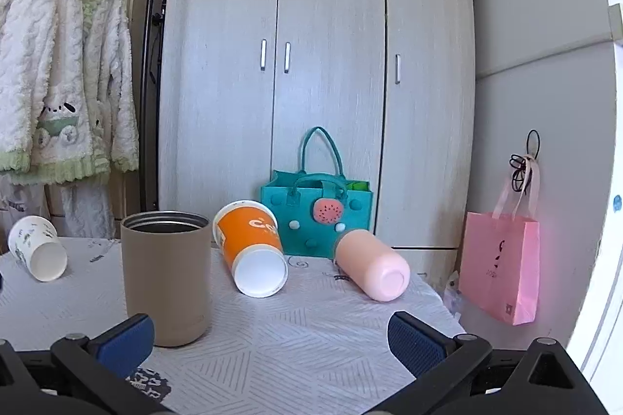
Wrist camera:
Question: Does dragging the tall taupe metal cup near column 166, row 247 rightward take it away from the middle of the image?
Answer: no

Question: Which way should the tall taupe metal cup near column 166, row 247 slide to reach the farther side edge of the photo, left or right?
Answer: right

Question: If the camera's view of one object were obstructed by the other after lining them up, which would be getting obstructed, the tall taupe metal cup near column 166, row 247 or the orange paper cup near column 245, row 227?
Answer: the orange paper cup

